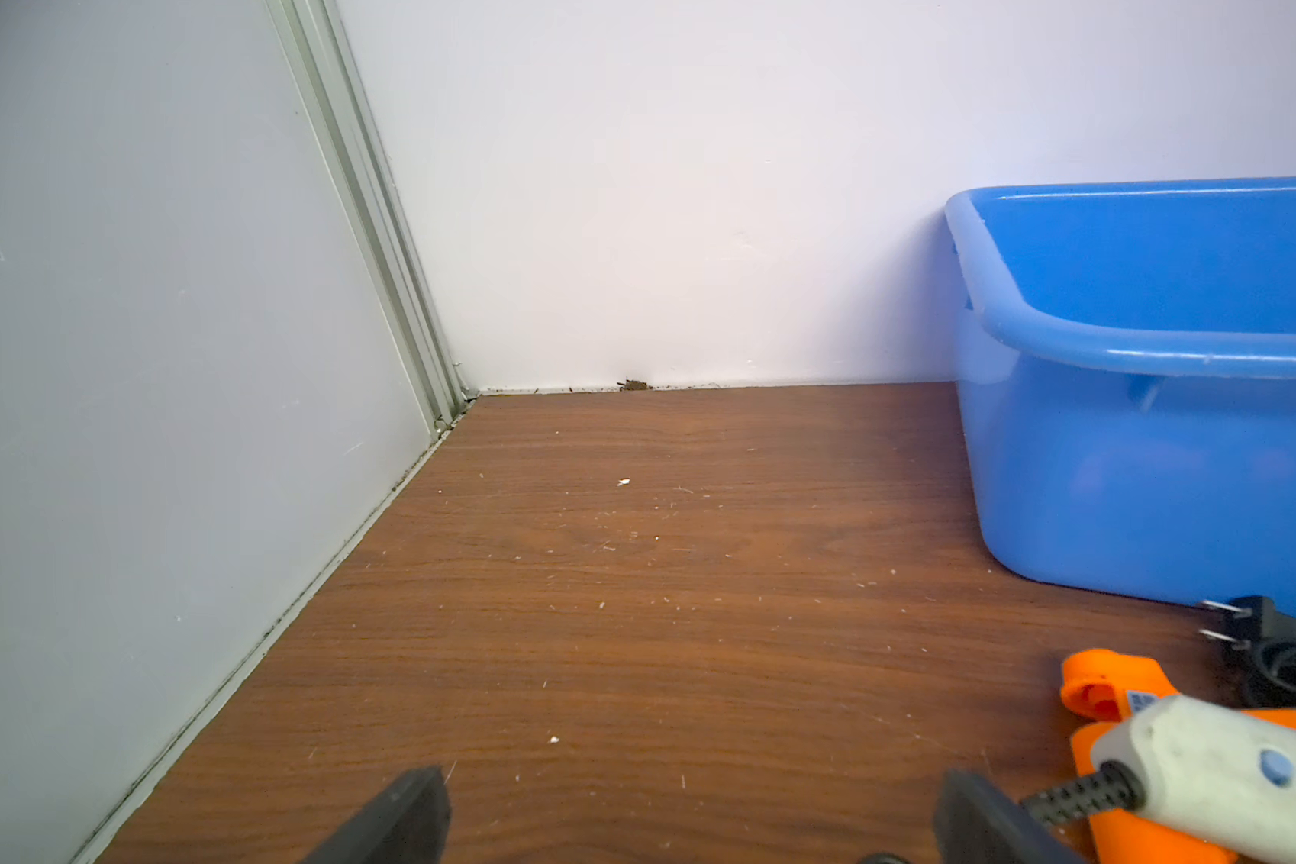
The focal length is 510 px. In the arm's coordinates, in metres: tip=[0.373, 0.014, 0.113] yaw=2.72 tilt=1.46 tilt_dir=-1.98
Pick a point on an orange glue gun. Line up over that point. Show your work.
Orange glue gun: pixel (1113, 691)
Spot straight below the gripper: below the image
Error right in the image ≈ 0.156 m
Error up in the image ≈ 0.069 m
Image right, in the arm's axes = (cos(yaw), sin(yaw)) = (cos(2.72), sin(2.72)) = (-0.912, 0.409)
Image up, in the arm's axes = (-sin(yaw), cos(yaw)) = (-0.409, -0.912)
Move = error right × image right + error up × image up = 0.156 × (-0.912, 0.409) + 0.069 × (-0.409, -0.912) = (-0.170, 0.001) m
Target = tip + move = (0.373, 0.014) + (-0.170, 0.001) = (0.203, 0.015) m
Length of the move = √((-0.170)² + 0.001²) = 0.170 m
Lined up to begin with (within 0.02 m)? 0.170 ≥ 0.02, so no
